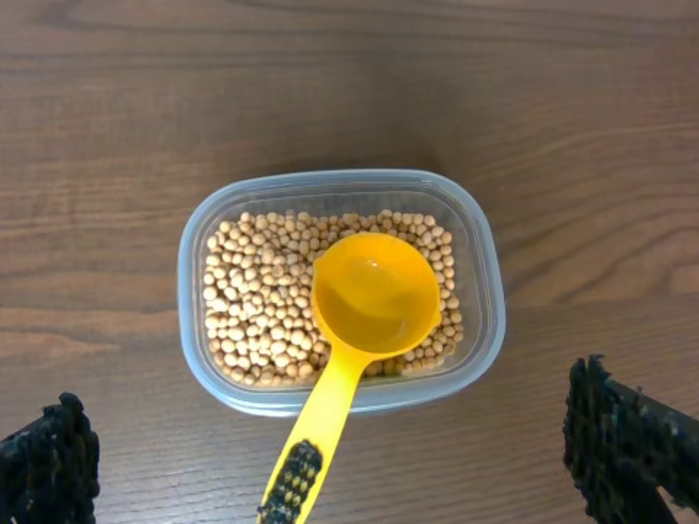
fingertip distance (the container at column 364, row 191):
0.180 meters
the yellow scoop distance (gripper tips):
0.159 meters
